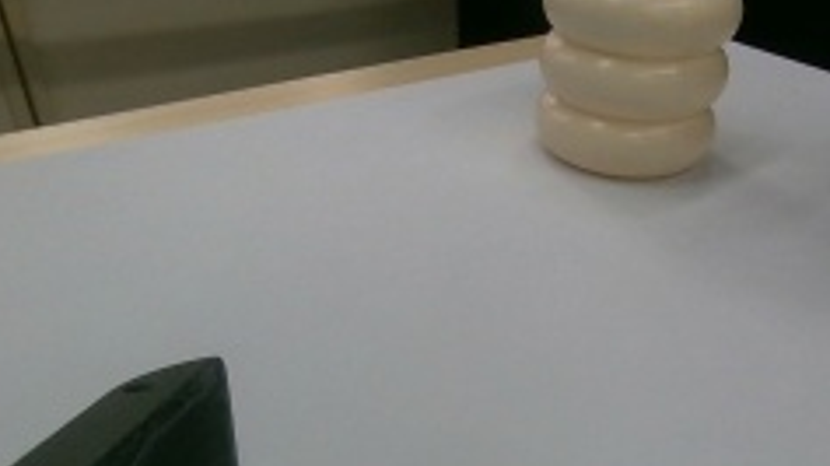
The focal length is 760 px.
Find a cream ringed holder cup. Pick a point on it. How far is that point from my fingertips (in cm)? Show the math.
Where the fingertips would meet: pixel (575, 387), depth: about 11.4 cm
Cream ringed holder cup: pixel (632, 47), depth: about 37.1 cm
Forward = object depth - fingertip depth = 37.1 - 11.4 = 25.7 cm
Right of the fingertips: about 4.9 cm
Down from the fingertips: about -14.9 cm
Straight-line distance = sqrt(forward^2 + right^2 + down^2) = sqrt(25.7^2 + 4.9^2 + (-14.9)^2) = 30.1 cm
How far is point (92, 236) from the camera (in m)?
0.331
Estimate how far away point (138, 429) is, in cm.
7.2
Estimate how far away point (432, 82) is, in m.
0.525
